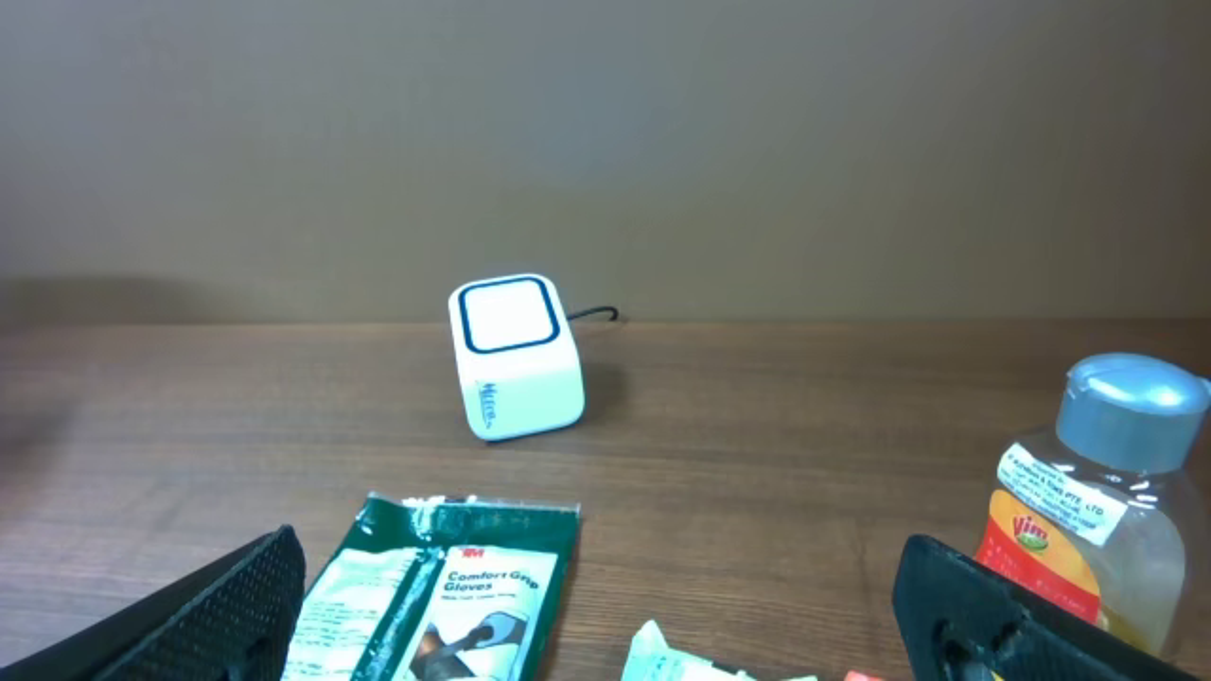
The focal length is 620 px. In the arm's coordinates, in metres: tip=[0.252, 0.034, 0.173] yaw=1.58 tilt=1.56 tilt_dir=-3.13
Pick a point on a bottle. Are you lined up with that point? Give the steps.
Bottle: at (1098, 502)
Going straight down, the gripper lands: below the picture
Error right in the picture ≈ 0.160 m
Error up in the picture ≈ 0.090 m
Picture right, in the arm's axes = (cos(yaw), sin(yaw)) = (cos(1.58), sin(1.58)) = (-0.009, 1.000)
Picture up, in the arm's axes = (-sin(yaw), cos(yaw)) = (-1.000, -0.009)
Move = error right × picture right + error up × picture up = 0.160 × (-0.009, 1.000) + 0.090 × (-1.000, -0.009) = (-0.091, 0.159) m
New position = tip + move = (0.252, 0.034) + (-0.091, 0.159) = (0.161, 0.193) m
Length of the move = √((-0.091)² + 0.159²) = 0.183 m
Lined up (within 0.02 m)? 0.183 ≥ 0.02, so no
